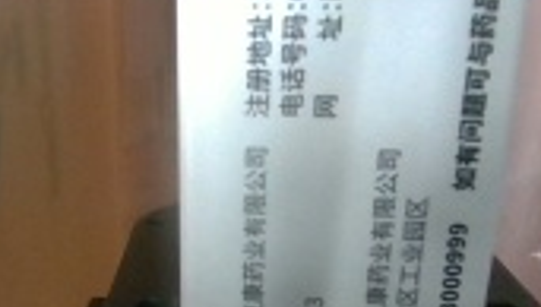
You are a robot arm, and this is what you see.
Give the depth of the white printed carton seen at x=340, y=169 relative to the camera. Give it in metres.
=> 0.066 metres.
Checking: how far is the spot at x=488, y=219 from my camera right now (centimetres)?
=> 6.7 centimetres.
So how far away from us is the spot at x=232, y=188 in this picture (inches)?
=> 2.6 inches.
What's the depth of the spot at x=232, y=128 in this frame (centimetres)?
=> 6.5 centimetres.
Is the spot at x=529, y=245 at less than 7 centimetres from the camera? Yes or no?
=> No.
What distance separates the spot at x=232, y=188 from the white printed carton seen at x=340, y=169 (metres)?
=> 0.010 metres.
